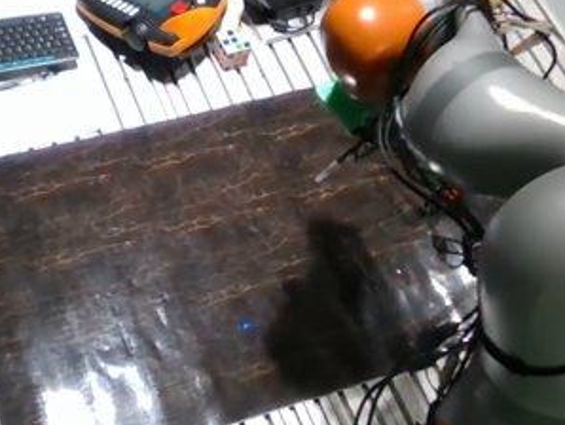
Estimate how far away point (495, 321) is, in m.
0.790
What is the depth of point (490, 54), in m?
0.867
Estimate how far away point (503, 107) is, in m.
0.820
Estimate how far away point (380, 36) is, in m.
0.958
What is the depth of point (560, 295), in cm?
70.8
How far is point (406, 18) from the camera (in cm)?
96.4
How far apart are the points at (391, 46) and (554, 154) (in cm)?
24.0
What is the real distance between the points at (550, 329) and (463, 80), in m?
0.266
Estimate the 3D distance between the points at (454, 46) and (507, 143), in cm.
13.2
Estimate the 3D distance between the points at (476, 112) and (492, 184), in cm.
7.4
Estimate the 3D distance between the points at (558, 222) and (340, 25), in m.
0.388
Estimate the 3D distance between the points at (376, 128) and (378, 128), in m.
0.003
